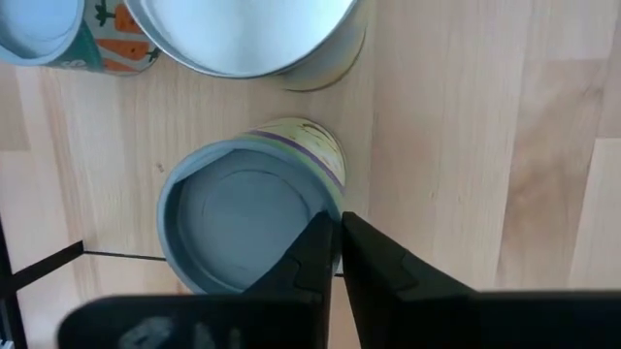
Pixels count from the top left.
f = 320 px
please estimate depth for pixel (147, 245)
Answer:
About 21.1 centimetres.
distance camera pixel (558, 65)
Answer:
About 19.5 centimetres.
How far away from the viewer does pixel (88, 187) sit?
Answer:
About 21.0 centimetres.
